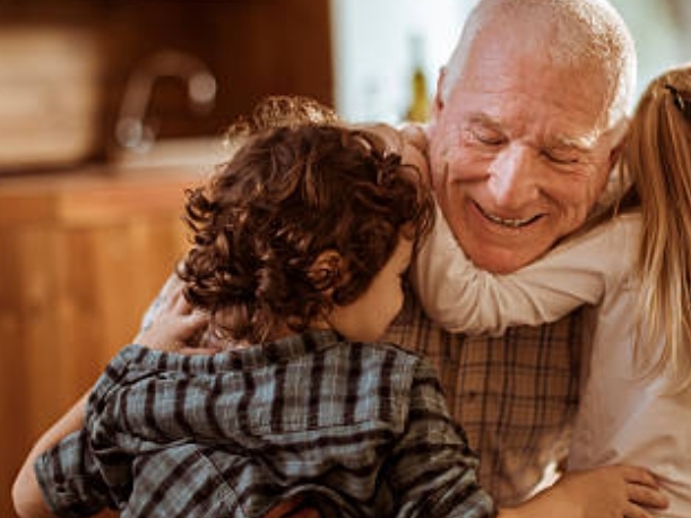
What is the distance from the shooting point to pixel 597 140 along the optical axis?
149 cm

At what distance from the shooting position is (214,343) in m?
1.47

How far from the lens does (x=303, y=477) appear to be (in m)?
1.34

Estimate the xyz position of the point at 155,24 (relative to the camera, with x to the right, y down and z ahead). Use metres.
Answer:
(-0.80, -1.00, 6.14)

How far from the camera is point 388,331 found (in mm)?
1604

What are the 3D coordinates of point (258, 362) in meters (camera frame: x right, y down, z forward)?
(-0.08, 0.10, 1.37)

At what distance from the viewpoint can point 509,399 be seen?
64.0 inches

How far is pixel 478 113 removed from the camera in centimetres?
148

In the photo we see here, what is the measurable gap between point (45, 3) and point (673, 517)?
15.4 feet

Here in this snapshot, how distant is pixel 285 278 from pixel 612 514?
1.33ft

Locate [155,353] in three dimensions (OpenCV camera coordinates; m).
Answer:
(-0.19, 0.09, 1.43)

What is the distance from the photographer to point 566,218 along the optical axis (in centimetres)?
151

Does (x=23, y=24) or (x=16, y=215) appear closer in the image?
(x=16, y=215)

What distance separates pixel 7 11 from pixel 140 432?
4452 millimetres

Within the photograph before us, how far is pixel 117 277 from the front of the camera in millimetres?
3067

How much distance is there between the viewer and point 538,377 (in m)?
1.62

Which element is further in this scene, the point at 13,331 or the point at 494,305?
the point at 13,331

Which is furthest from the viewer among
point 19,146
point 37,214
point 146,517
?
point 19,146

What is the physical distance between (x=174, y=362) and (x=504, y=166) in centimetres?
39

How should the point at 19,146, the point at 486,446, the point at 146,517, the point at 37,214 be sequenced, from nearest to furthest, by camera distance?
the point at 146,517 < the point at 486,446 < the point at 37,214 < the point at 19,146

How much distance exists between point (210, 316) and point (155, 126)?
187 inches

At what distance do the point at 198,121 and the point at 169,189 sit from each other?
123 inches

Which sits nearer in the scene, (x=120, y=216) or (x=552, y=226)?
(x=552, y=226)
